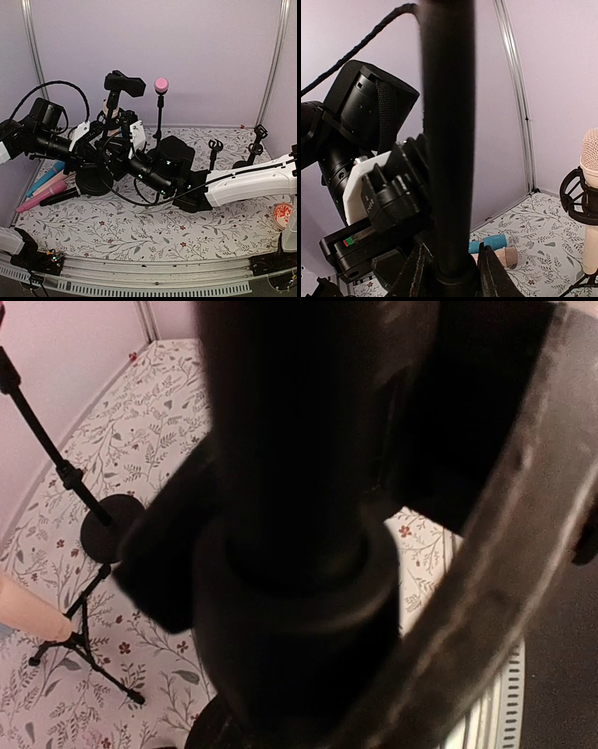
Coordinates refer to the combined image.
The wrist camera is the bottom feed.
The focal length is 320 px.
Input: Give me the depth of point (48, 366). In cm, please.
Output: 45.3cm
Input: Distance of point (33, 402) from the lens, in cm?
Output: 44.5cm
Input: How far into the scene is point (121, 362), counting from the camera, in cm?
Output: 67.7cm
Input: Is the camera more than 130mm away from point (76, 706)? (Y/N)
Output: Y
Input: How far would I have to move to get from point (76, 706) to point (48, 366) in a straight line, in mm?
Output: 609mm
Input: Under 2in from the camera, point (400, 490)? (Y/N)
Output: N
